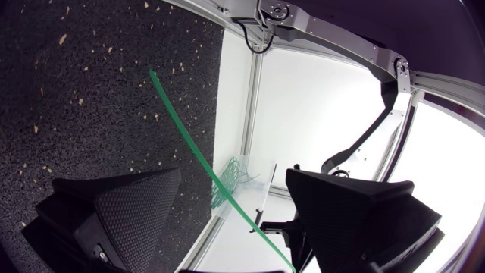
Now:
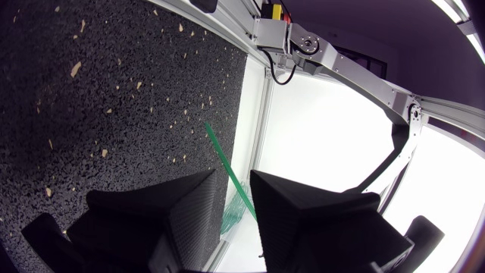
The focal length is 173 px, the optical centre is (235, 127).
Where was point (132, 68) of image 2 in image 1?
[104, 37]
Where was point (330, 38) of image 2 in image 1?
[326, 18]
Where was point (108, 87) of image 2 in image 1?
[86, 51]
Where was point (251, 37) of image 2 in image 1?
[223, 10]
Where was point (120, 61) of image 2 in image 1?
[94, 32]
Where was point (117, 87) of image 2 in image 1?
[93, 51]
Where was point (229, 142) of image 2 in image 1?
[209, 110]
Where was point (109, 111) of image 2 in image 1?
[86, 68]
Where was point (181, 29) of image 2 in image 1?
[146, 6]
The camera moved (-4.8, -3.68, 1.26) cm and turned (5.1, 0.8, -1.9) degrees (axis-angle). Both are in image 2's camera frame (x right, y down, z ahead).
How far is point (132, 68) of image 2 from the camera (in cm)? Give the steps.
Match in image 1: (104, 37)
Lens distortion: too large to triangulate
Depth by eye ≈ 10.5 cm
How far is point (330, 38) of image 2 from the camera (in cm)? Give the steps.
Match in image 1: (326, 18)
Lens distortion: too large to triangulate
Depth by eye ≈ 216.3 cm
